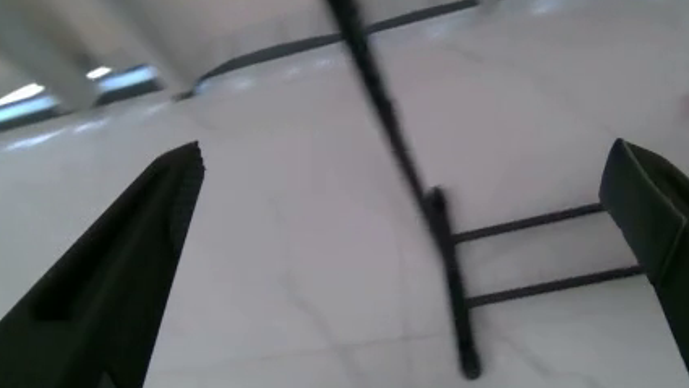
Looking at the point at 99,81 and the point at 522,62, the one further back is the point at 99,81.
Between the point at 532,5 and the point at 250,330, the more distant from the lens is the point at 532,5.
A string stretched from the point at 250,330 to the point at 527,310 would measure 58 centimeters.
Seen from the camera, the point at 527,310 lies at a depth of 99 centimeters.
Between the point at 470,81 and the point at 532,5, the distance is 30 centimeters.
Checking the point at 586,132 against the point at 470,81, the one with less depth is the point at 586,132.
